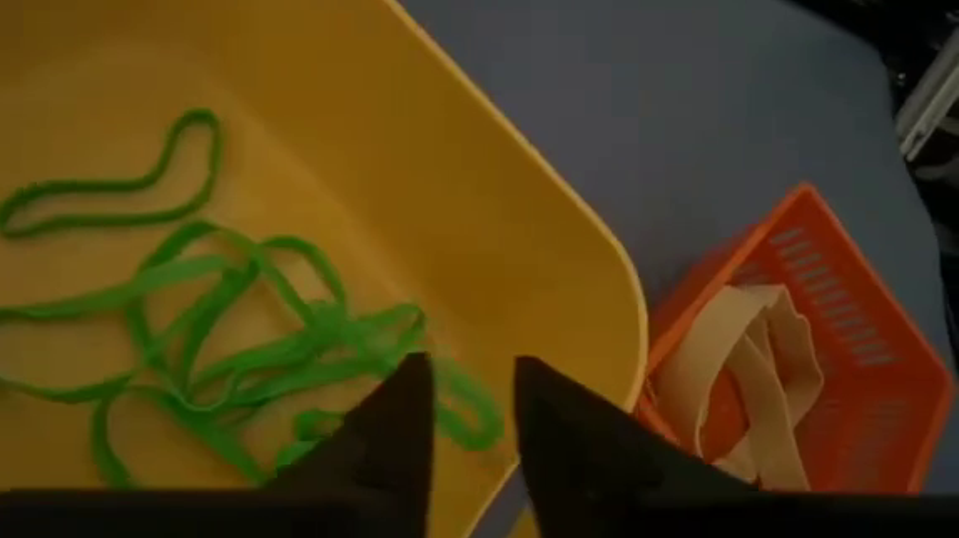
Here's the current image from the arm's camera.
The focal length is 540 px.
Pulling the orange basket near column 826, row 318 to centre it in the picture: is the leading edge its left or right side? Left
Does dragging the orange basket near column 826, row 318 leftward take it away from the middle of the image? No
